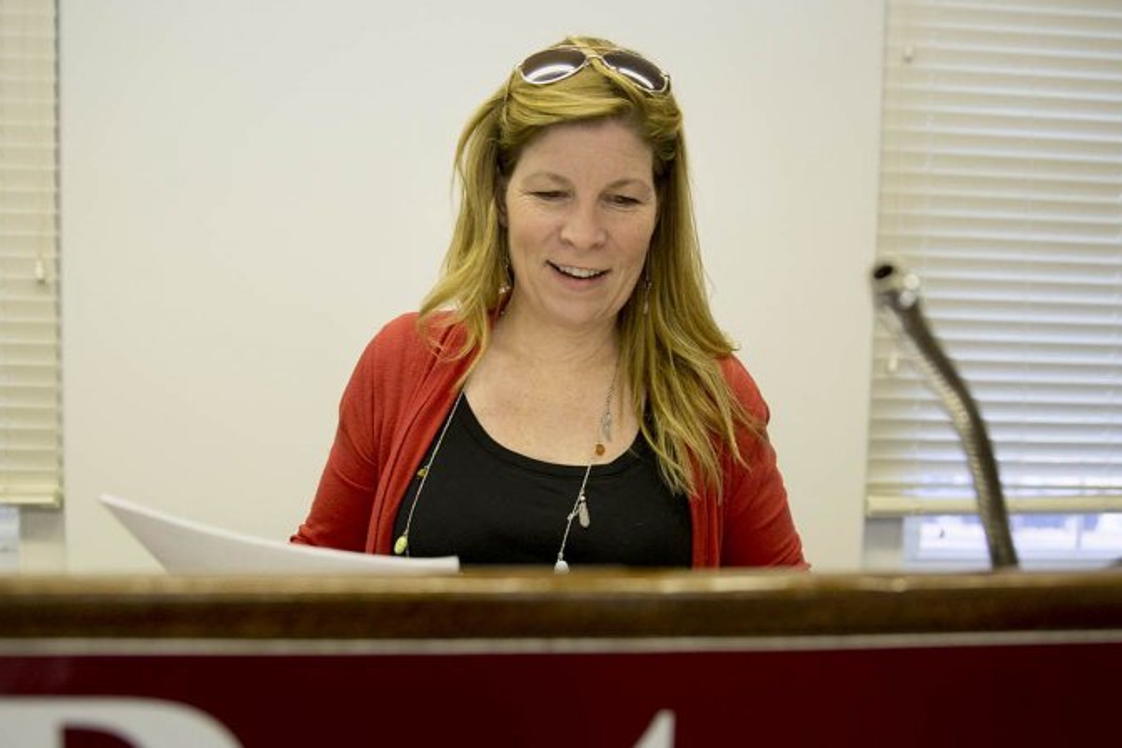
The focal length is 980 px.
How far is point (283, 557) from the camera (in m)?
0.656
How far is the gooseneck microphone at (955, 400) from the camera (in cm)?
63.5
